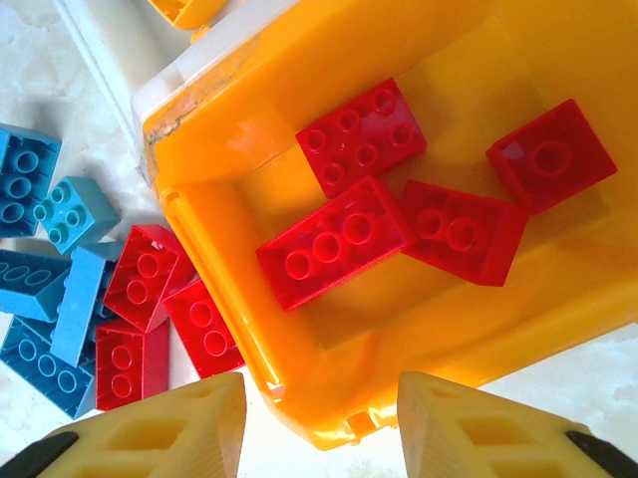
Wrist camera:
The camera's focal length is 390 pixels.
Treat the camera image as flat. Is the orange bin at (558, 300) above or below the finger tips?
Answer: above
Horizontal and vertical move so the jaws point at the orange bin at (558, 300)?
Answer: right 0.067 metres, up 0.011 metres
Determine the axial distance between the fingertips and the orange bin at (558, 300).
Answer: 0.022 metres
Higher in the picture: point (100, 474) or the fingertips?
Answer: the fingertips
